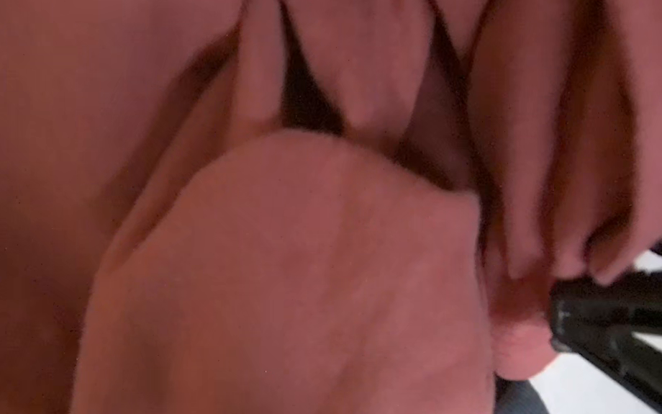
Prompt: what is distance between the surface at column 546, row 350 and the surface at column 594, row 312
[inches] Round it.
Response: 1 in or so.

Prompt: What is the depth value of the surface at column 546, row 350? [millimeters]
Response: Close to 133 mm.

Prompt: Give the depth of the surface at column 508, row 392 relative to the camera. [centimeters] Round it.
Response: I'd say 14 cm.

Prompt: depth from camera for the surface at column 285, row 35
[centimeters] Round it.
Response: Depth: 10 cm.

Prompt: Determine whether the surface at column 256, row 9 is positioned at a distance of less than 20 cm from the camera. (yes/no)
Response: Yes

